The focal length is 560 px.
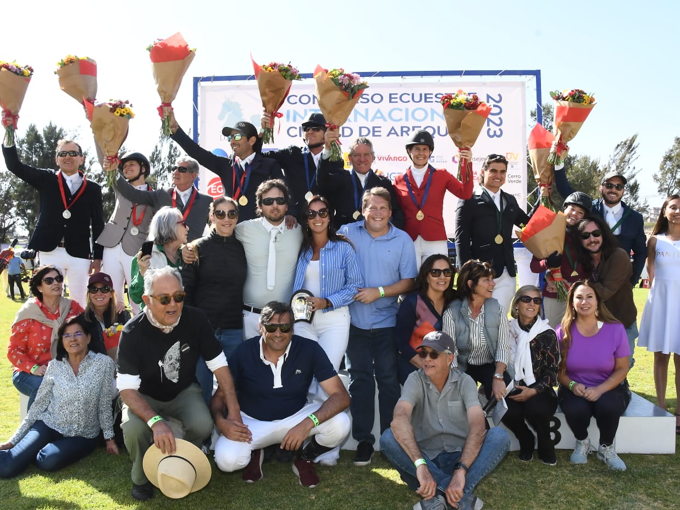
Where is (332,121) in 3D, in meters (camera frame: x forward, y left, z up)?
(5.20, 0.07, 1.23)

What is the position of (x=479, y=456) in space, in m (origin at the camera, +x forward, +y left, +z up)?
(3.51, -0.87, -1.26)

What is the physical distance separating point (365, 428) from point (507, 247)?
2170mm

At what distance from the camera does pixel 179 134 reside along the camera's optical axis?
531 cm

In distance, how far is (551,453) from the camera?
4227 mm

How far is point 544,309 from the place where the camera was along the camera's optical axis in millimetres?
5476

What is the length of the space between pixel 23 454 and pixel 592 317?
4.37 metres

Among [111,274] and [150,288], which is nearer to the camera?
[150,288]

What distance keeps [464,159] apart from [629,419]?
103 inches

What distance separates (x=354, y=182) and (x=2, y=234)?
4810 cm

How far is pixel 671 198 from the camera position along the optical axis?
512 centimetres

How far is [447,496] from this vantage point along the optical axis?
3.29 meters

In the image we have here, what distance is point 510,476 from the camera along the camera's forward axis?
402 centimetres

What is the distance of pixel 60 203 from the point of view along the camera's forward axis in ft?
18.4

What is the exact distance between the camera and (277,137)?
33.9 ft

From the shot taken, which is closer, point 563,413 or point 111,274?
point 563,413

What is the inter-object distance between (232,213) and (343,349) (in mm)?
1376

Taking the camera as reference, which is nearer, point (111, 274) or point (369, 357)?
point (369, 357)

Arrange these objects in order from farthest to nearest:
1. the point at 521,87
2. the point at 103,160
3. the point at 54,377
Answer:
the point at 521,87, the point at 103,160, the point at 54,377

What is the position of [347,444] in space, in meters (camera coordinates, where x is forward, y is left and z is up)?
(4.58, -0.06, -1.54)

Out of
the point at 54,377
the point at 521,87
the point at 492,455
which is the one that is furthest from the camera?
the point at 521,87

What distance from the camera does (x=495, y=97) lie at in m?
9.92

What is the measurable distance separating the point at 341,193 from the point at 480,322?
5.86ft
